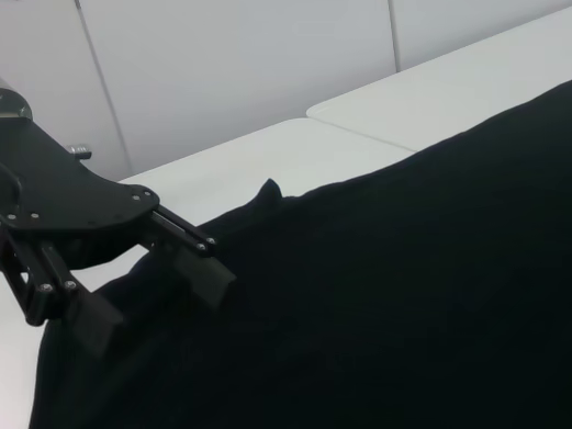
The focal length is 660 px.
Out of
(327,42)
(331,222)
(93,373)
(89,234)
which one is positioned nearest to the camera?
(89,234)

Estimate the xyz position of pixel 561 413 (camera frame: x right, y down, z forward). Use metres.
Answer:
(0.135, 0.098, 0.334)

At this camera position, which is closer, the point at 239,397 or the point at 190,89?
the point at 239,397

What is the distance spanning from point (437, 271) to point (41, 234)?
269 mm

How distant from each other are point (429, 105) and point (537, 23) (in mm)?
360

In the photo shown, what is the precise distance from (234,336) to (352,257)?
117 millimetres

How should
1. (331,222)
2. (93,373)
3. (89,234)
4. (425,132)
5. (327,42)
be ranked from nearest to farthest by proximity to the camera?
(89,234)
(93,373)
(331,222)
(425,132)
(327,42)

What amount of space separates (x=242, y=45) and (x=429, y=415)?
617 mm

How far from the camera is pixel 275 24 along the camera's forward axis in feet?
2.858

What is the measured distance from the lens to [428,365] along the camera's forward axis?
1.261 feet

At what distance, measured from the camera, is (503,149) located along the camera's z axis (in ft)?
2.055

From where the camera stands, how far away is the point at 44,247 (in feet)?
1.084

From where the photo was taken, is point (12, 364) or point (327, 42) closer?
point (12, 364)

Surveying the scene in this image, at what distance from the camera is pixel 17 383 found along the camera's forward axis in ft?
1.488

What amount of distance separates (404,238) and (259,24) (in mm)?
451

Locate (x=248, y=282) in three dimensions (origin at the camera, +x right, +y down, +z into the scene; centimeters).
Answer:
(-2.9, 5.2, 50.8)

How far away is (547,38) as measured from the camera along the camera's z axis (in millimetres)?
937

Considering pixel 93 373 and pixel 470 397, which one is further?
pixel 93 373

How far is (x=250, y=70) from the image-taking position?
0.877 metres

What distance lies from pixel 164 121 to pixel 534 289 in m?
0.546

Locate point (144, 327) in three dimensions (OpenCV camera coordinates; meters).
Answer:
(-0.101, 0.081, 0.473)

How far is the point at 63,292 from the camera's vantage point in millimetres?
313

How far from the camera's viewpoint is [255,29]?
860 millimetres
